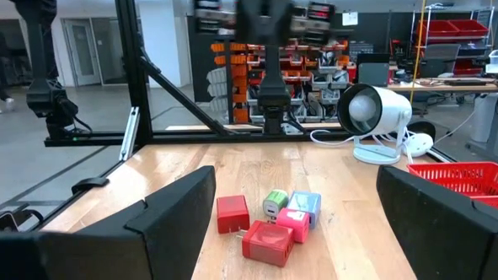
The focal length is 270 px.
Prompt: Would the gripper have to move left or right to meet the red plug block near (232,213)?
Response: left

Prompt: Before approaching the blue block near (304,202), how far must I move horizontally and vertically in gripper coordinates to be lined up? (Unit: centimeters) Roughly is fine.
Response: 4 right and 19 down

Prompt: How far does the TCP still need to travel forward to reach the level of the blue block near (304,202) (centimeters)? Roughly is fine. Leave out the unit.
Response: 24

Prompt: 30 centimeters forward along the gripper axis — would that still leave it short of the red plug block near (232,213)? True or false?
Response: False

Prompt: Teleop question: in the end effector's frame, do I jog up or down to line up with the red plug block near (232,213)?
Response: down

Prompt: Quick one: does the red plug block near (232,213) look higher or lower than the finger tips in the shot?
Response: Lower

